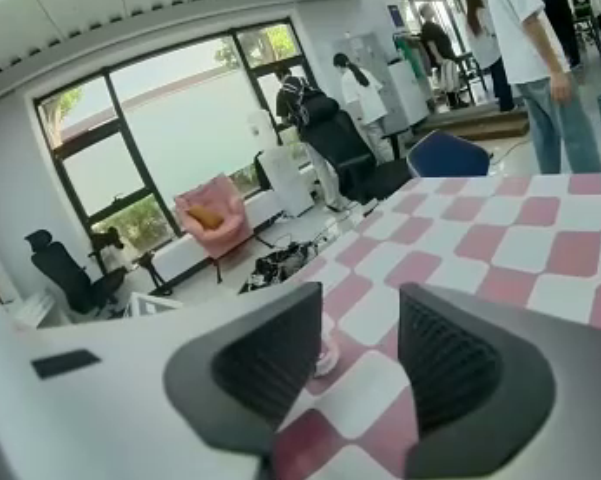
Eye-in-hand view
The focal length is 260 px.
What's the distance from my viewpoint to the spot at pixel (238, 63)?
Estimated at 2.99 m.
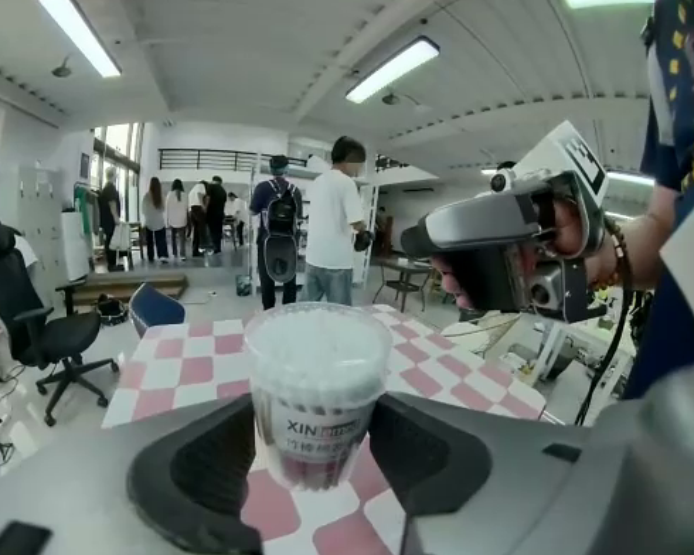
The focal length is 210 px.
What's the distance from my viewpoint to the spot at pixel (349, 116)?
Estimated at 3.19 m.
